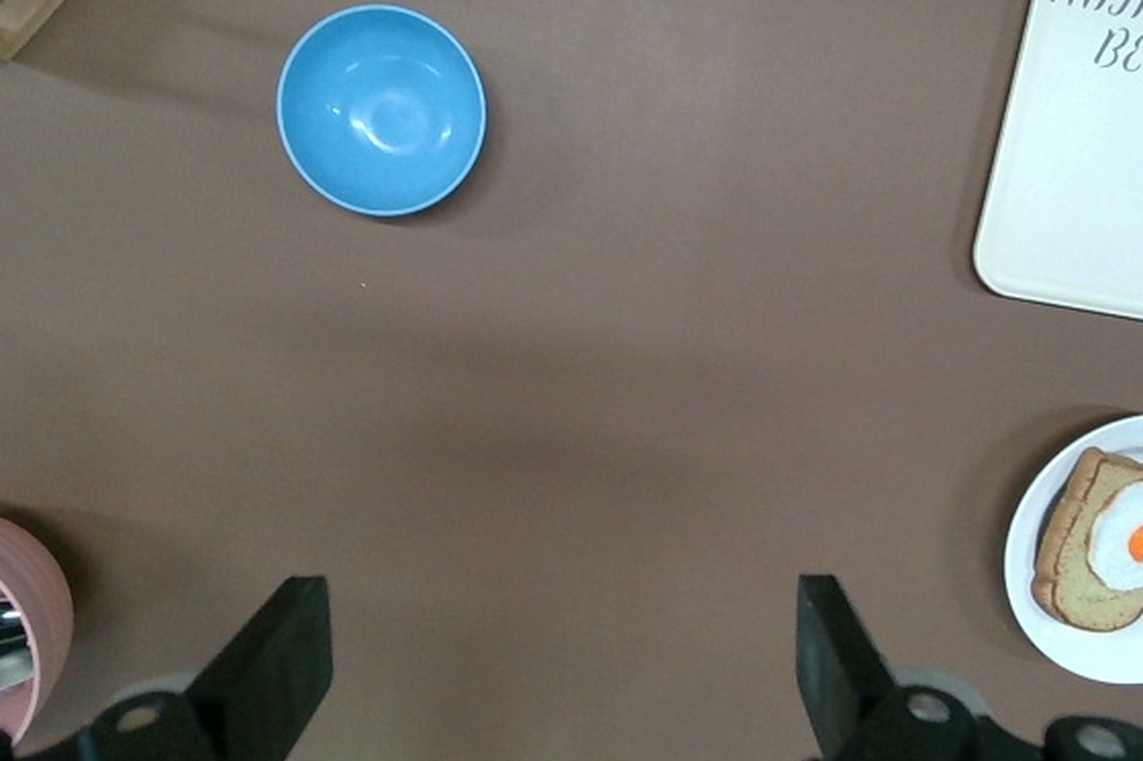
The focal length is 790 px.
Prompt: In photo terms, if a rope tied to the blue bowl at 380,109 is pulled rightwards, does the blue bowl at 380,109 move away from the centre or toward the centre?
Response: Toward the centre.

Prompt: Which way should the camera pan to bring the blue bowl at 380,109 to the middle of the frame: right or left?
Response: Left.

